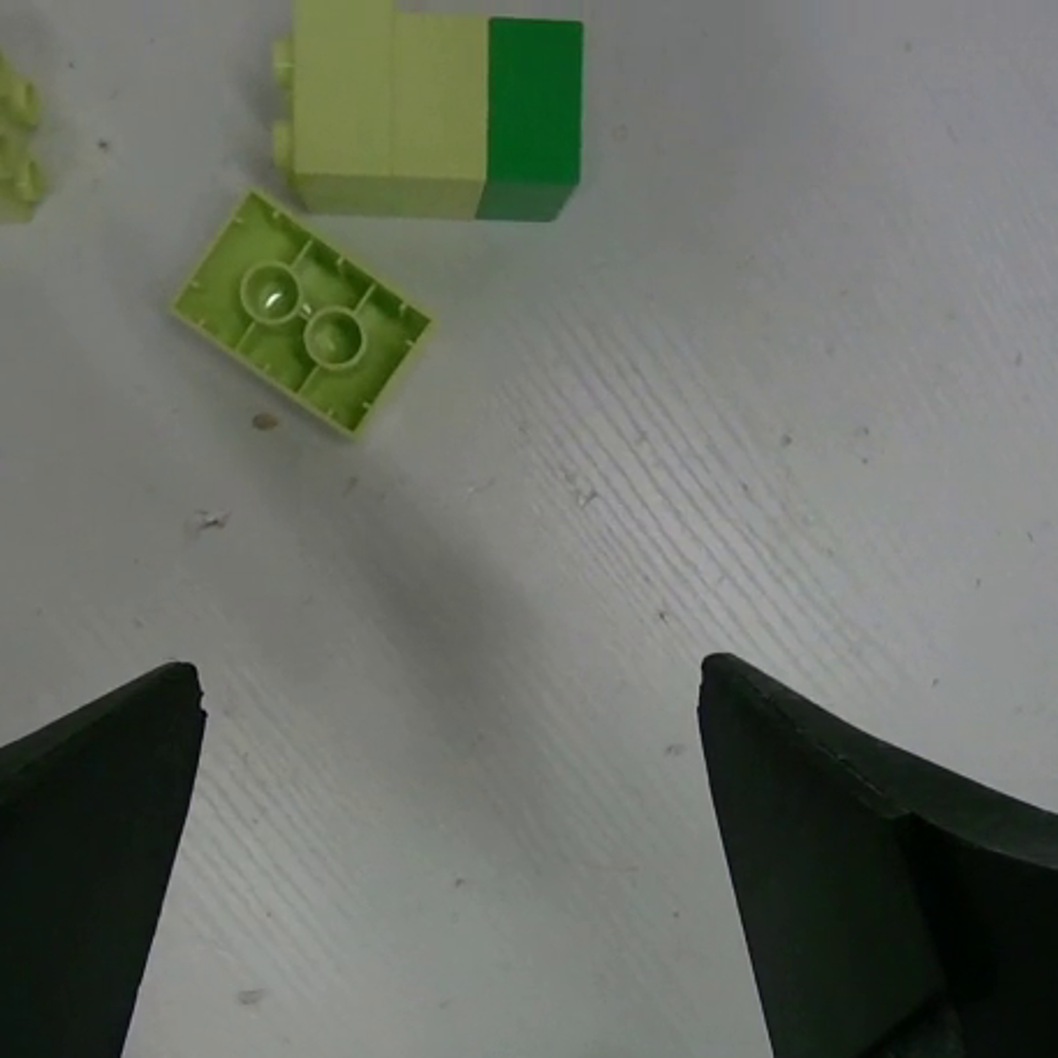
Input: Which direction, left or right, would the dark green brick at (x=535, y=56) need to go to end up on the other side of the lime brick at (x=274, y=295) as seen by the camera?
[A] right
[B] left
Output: B
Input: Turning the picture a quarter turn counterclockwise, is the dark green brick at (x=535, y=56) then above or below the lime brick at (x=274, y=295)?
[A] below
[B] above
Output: B
